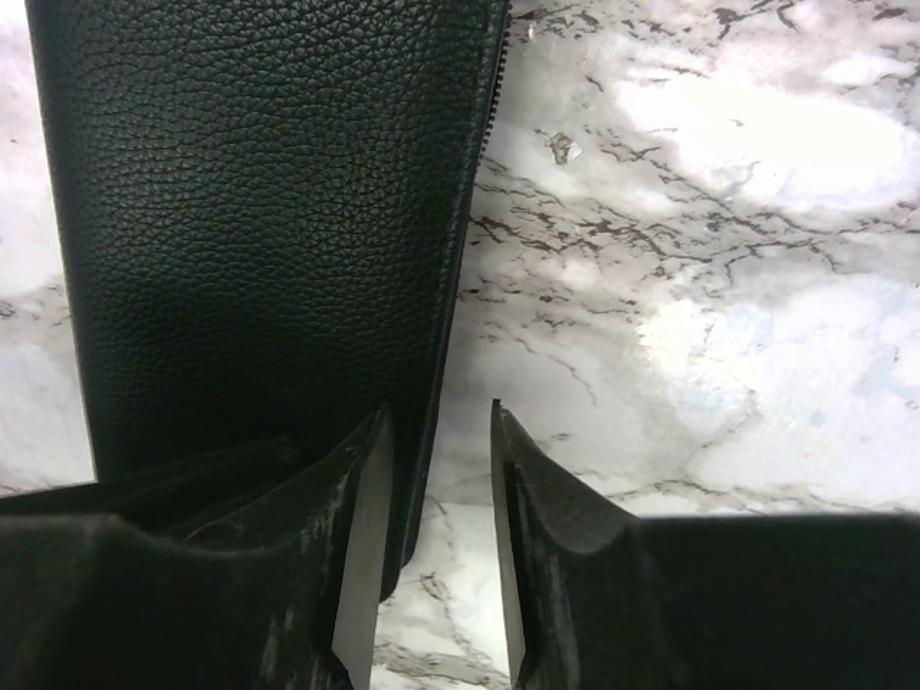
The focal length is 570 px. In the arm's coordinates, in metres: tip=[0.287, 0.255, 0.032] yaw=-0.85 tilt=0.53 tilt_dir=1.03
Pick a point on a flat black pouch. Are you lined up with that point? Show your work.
Flat black pouch: pixel (260, 216)
Where the gripper would land: (450, 402)
Error right in the picture ~ -0.040 m
Error up in the picture ~ 0.054 m
Picture right, in the arm's axes = (cos(yaw), sin(yaw)) = (cos(-0.85), sin(-0.85)) = (0.660, -0.751)
Picture up, in the arm's axes = (-sin(yaw), cos(yaw)) = (0.751, 0.660)
Move = error right * picture right + error up * picture up = -0.040 * (0.660, -0.751) + 0.054 * (0.751, 0.660) = (0.014, 0.066) m
New position = tip + move = (0.287, 0.255) + (0.014, 0.066) = (0.301, 0.321) m
Length of the move = sqrt(0.014**2 + 0.066**2) = 0.067 m
Lined up (within 0.02 m)? 0.067 >= 0.02, so no
